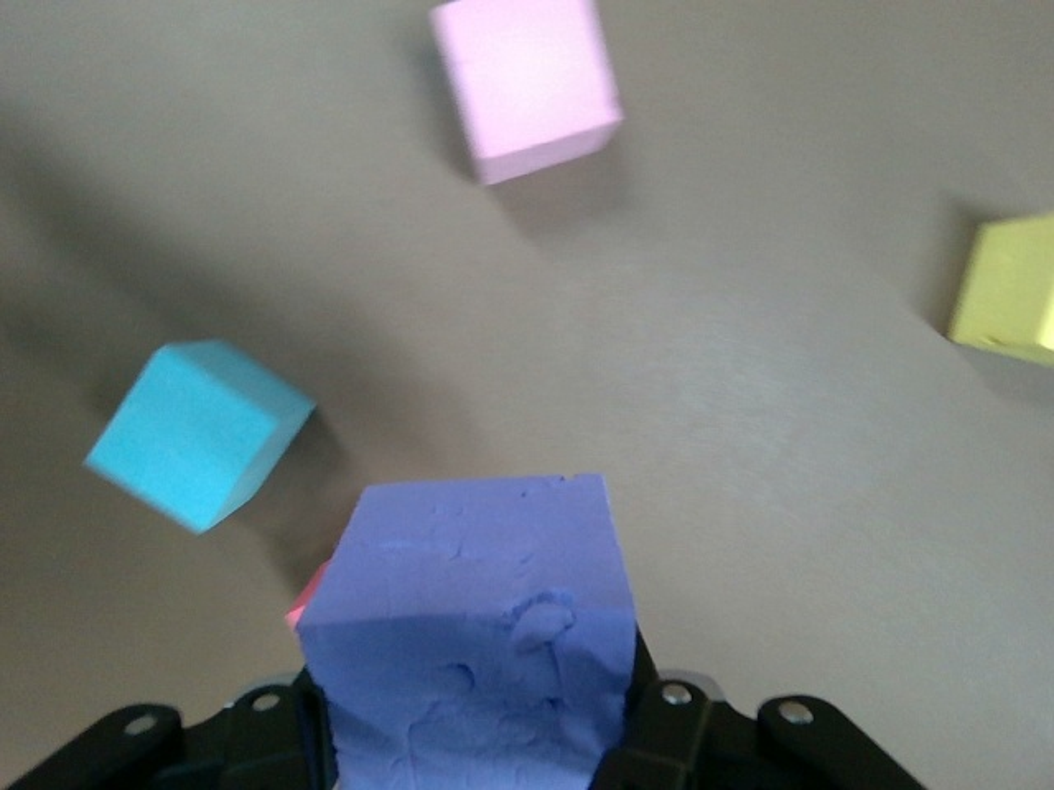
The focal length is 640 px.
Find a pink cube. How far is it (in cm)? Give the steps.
Location: (529, 69)
Edge pixels: (457, 97), (605, 52)
Apparent span = √((605 − 457)² + (97 − 52)²) = 155 px
True span ≈ 6.5 cm
Distance = focal length × true span ÷ apparent span = 640 × 6.5 ÷ 155 = 26.8 cm
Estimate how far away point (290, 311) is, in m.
0.32
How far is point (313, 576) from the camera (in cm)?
31.7
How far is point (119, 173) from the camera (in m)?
0.31
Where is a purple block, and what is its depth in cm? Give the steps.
Location: (466, 629)
Edge pixels: (302, 645), (635, 629)
Apparent span = √((635 − 302)² + (645 − 629)²) = 333 px
True span ≈ 6.0 cm
Distance = focal length × true span ÷ apparent span = 640 × 6.0 ÷ 333 = 11.5 cm
